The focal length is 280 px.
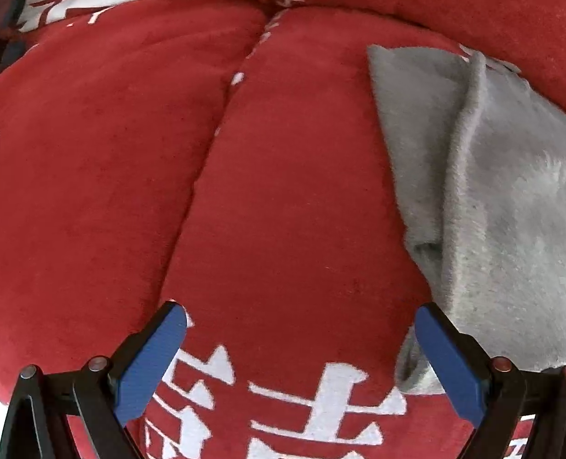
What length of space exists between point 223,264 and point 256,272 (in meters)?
0.02

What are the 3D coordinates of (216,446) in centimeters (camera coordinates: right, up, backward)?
(-4.7, -14.5, -14.4)

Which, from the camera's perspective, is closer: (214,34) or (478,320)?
(478,320)

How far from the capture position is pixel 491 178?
15.6cm

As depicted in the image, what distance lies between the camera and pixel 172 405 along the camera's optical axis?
0.15m

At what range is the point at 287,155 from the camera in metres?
0.18

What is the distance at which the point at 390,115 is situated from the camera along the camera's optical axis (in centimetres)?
16.8

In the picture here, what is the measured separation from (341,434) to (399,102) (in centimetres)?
22.2

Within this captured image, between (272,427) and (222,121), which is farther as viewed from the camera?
(222,121)

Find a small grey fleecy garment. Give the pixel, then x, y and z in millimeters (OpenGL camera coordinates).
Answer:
(527, 204), at (186, 18, -155)

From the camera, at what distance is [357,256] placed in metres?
0.16

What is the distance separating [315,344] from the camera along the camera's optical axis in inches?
5.97

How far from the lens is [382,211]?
0.17 meters

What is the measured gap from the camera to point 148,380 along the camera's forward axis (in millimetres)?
77

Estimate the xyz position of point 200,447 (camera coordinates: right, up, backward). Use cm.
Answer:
(-5.9, -15.0, -14.6)

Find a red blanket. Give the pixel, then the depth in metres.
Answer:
(279,185), 0.178 metres

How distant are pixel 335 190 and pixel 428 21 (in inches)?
8.53

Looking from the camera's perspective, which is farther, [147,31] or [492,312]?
[147,31]

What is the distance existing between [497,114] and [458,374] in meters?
0.22
